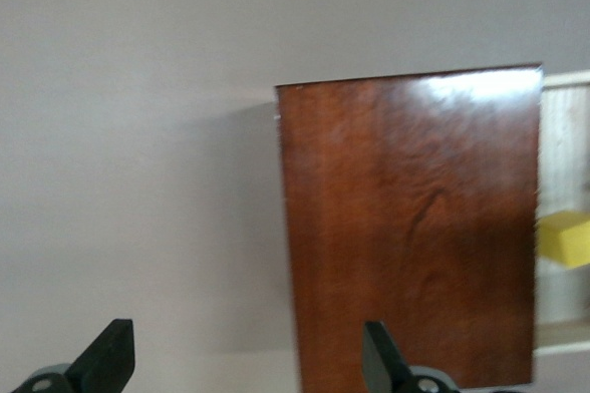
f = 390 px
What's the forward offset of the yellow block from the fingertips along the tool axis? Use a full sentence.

Depth-wise, along the approach, the yellow block lies in front of the fingers by 27.6 centimeters.

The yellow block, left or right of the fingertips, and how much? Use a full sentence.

To be in line with the yellow block, the fingertips should slide 34.3 centimeters to the right.

